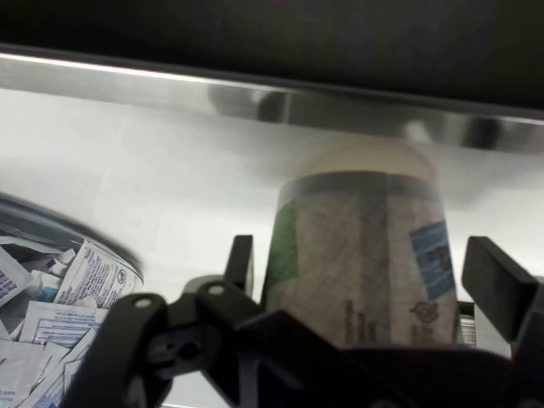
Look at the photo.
The white counter at pixel <181, 182> lies at a distance from the coffee cup at pixel <335, 227> of about 7.7 cm.
The camera sees the white counter at pixel <181, 182> at a depth of 18.0 cm.
Looking through the camera, the spot at <263, 308> is about 10.6 cm away.
From the lens, the coffee cup at pixel <335, 227> is about 13.5 cm away.
From the lens, the spot at <257, 46> is about 12.0 cm away.
Comparing how far the spot at <181, 342> and the spot at <166, 284> are from the camera, the nearer is the spot at <181, 342>.
